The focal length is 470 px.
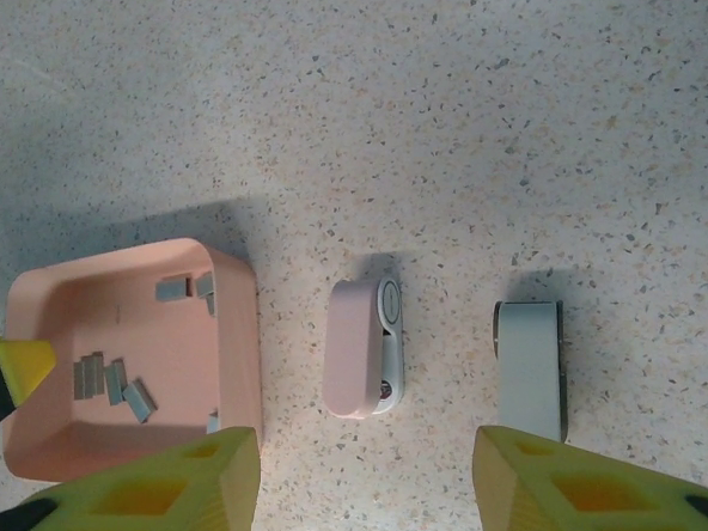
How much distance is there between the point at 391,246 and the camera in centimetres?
24.2

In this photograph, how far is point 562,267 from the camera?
0.206 meters

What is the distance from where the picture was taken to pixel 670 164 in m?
0.193

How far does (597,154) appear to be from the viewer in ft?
0.673

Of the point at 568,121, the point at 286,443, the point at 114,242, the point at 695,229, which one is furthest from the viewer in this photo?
the point at 114,242

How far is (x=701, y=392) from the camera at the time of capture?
7.03 inches

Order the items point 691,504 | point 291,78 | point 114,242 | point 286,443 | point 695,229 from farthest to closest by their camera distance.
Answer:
point 114,242 → point 291,78 → point 286,443 → point 695,229 → point 691,504

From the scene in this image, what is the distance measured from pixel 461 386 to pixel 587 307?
0.218 feet

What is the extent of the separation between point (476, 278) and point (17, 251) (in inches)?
14.79

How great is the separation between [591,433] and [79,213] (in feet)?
1.203

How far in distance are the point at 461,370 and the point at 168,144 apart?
0.803 ft

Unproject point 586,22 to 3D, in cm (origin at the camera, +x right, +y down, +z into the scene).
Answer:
(10.6, -11.1, 21.4)

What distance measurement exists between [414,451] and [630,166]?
0.531 ft

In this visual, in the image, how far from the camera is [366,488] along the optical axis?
0.763 ft

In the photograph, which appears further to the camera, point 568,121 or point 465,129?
point 465,129

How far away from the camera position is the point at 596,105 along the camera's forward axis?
0.208 metres

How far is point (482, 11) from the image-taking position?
23.6 centimetres

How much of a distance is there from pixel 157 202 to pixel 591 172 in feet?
0.872

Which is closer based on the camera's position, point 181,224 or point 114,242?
point 181,224

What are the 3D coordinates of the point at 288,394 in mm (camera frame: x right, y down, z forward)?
(-36, 72, 259)

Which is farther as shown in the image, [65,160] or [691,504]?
[65,160]

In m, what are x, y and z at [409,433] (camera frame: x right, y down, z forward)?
(0.027, 0.082, 0.227)

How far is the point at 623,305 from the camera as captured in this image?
0.636 feet
